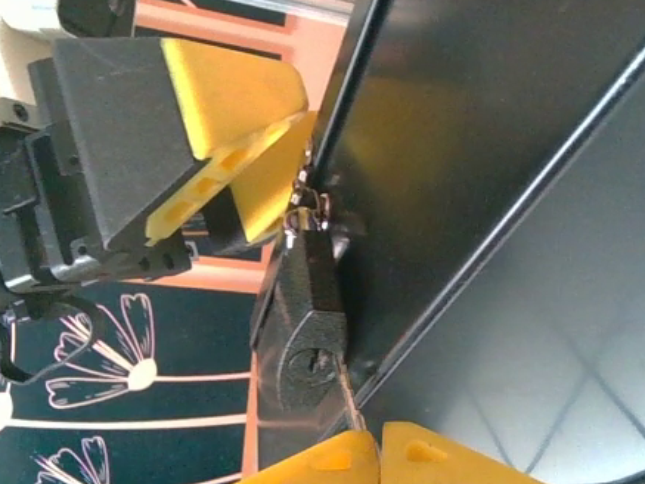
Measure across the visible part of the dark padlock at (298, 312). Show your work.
Real span ~ 6.0 cm
Edges: (298, 208), (298, 409)
Span in pixels = 409 - 208 = 201 px
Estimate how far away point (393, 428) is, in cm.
8.9
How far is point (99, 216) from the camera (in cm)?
15.7
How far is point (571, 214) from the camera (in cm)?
8.8
